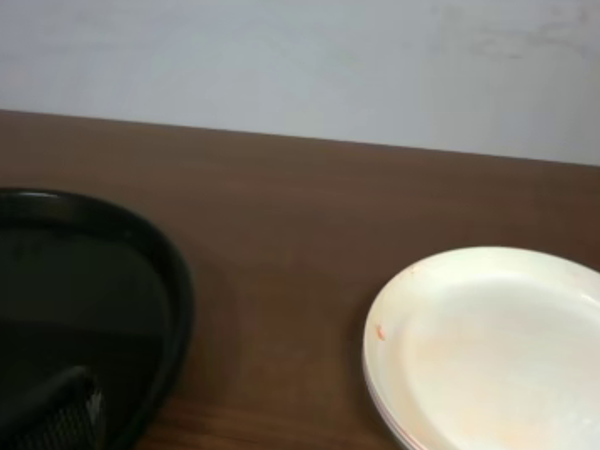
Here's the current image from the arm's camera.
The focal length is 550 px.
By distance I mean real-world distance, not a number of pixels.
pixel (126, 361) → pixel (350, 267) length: 6.5 inches
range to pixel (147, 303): 14.9 inches
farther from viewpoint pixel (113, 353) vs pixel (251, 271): pixel (251, 271)
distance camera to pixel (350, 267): 16.2 inches
